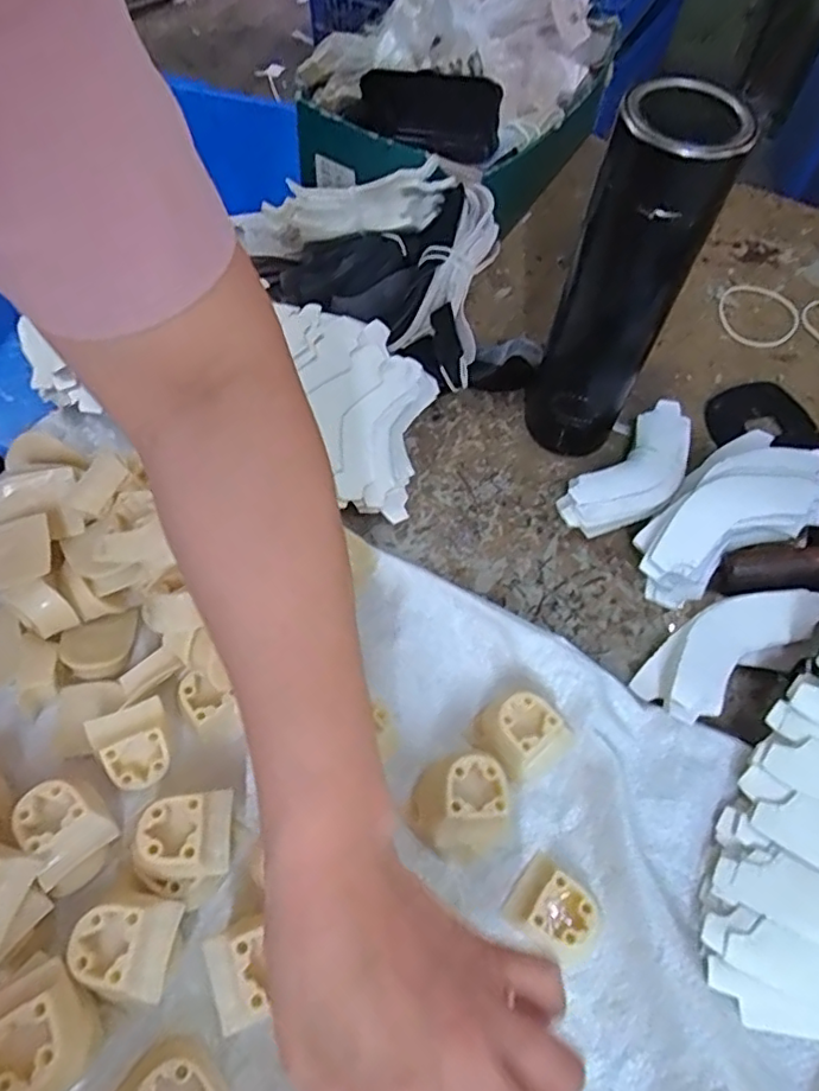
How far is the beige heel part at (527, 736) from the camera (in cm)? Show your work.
Opposite edges: (491, 703), (550, 763)
Actual size ≈ 4.7 cm
Size in pixels = √((550 - 491)² + (763 - 703)²) = 84 px
Focal length ≈ 680 px
Distance = focal length × actual size / size in pixels = 680 × 4.7 / 84 = 38.0 cm
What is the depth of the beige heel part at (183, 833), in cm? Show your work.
Opposite edges: (135, 835), (231, 834)
Actual size ≈ 4.6 cm
Size in pixels = √((231 - 135)² + (835 - 834)²) = 96 px
Distance = focal length × actual size / size in pixels = 680 × 4.6 / 96 = 32.6 cm
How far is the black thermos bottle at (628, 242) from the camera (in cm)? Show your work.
Opposite edges: (713, 82), (536, 441)
Actual size ≈ 24.0 cm
Size in pixels = √((713 - 536)² + (441 - 82)²) = 400 px
Distance = focal length × actual size / size in pixels = 680 × 24.0 / 400 = 40.8 cm
